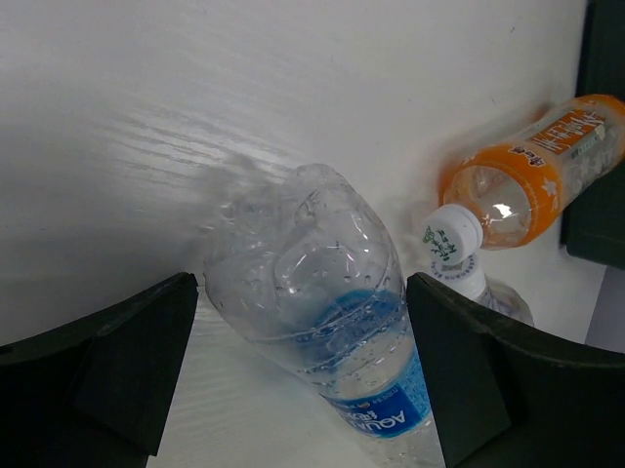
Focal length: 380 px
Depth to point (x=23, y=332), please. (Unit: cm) 11.8 centimetres.
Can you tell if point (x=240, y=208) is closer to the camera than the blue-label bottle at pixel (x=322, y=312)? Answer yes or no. No.
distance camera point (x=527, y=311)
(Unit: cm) 23.1 centimetres.
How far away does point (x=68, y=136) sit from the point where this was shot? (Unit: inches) 4.5 inches.
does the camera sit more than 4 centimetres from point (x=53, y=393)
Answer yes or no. Yes.
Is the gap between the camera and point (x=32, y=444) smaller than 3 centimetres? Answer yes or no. No.
